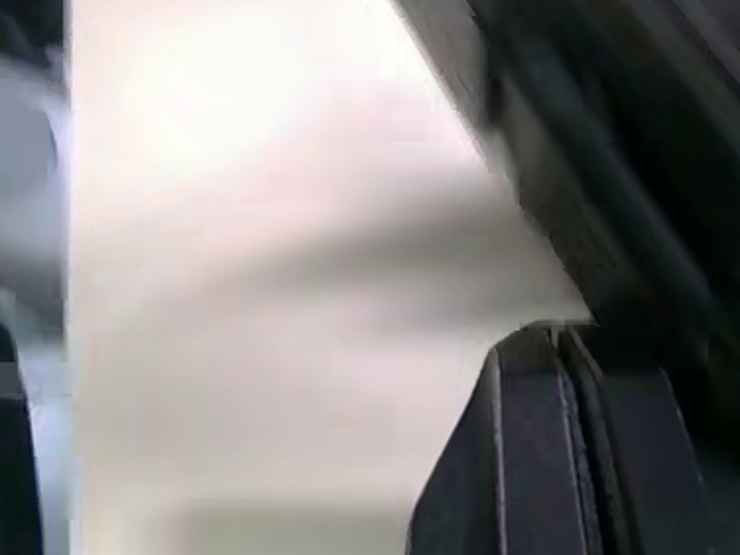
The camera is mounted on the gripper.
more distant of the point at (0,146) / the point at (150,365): The point at (0,146)
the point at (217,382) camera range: 4.6 inches
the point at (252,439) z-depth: 4.4 inches
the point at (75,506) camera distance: 4.4 inches
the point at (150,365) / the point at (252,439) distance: 0.8 inches
